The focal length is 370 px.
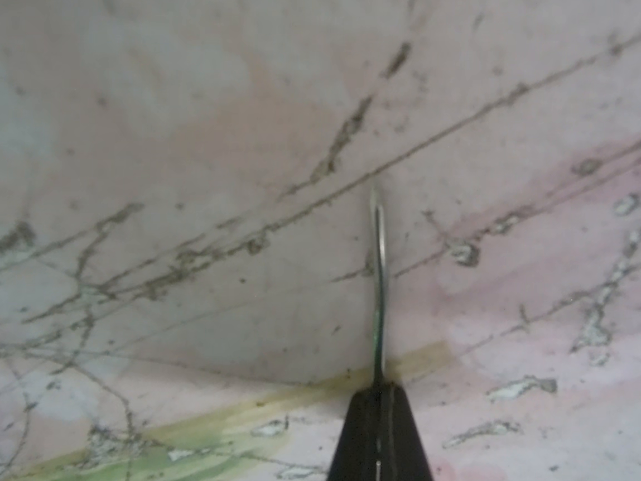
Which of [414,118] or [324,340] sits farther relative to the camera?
[324,340]

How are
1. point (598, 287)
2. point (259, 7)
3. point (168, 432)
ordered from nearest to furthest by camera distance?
point (259, 7) < point (598, 287) < point (168, 432)

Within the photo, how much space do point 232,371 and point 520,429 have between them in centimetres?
7.7

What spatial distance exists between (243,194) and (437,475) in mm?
99

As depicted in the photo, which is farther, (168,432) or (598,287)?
(168,432)

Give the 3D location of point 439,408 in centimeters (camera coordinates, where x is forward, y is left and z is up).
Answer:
(9.8, -3.2, -4.0)

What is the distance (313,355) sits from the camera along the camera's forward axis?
91 millimetres

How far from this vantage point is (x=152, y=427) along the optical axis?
0.363ft

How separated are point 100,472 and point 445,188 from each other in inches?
4.86

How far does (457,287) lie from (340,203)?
30 mm

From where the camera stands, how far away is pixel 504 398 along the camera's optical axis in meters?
0.094

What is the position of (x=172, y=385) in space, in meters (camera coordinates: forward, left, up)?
(0.101, 0.034, -0.032)

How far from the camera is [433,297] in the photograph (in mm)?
78

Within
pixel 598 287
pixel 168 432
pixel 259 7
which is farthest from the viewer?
pixel 168 432

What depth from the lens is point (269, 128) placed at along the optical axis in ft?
0.205

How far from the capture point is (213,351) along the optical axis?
93mm

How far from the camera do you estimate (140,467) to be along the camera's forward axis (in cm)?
12.2

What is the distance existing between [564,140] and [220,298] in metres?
0.072

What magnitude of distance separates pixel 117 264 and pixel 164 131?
0.030 m

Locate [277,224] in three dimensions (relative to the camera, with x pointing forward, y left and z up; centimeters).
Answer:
(7.2, 0.7, 0.3)

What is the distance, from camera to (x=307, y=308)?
0.083m

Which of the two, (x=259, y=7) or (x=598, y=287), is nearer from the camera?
(x=259, y=7)

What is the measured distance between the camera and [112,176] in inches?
2.78
